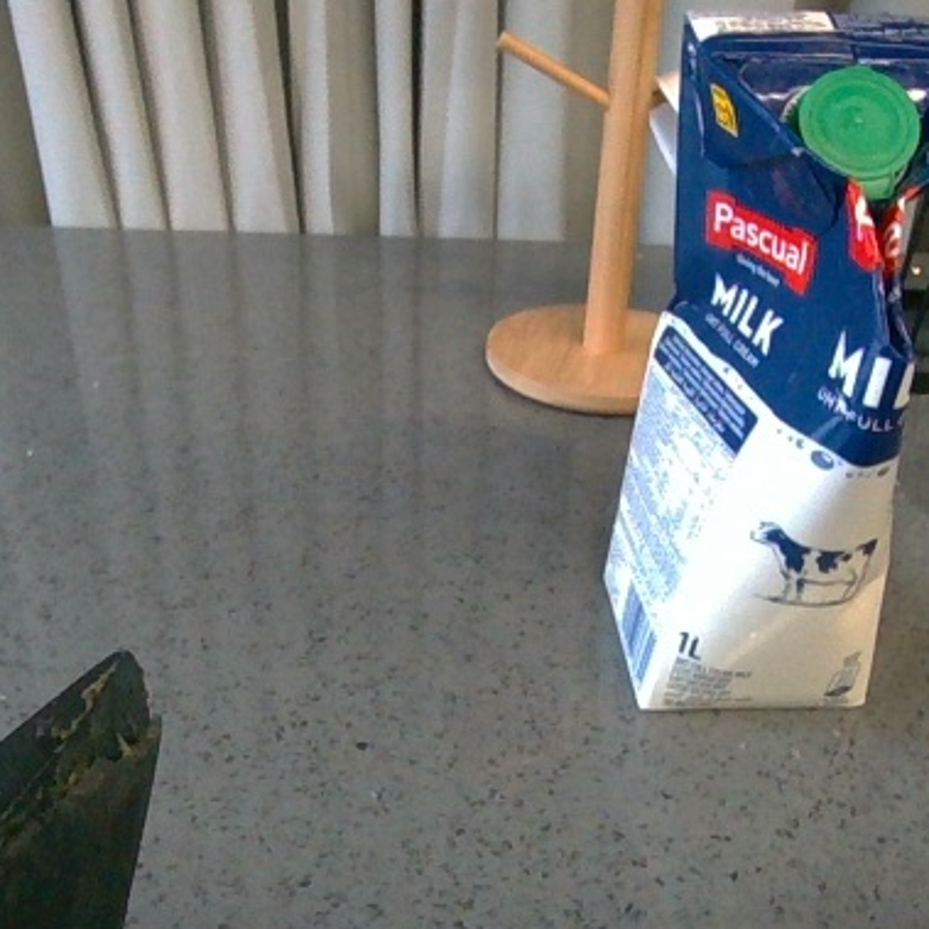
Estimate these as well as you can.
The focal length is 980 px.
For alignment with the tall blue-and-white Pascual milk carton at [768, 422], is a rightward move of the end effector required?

Yes.

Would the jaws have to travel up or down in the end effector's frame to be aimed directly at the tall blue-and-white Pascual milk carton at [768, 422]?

Down.

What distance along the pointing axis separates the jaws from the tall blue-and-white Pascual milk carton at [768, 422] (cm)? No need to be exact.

15 centimeters.

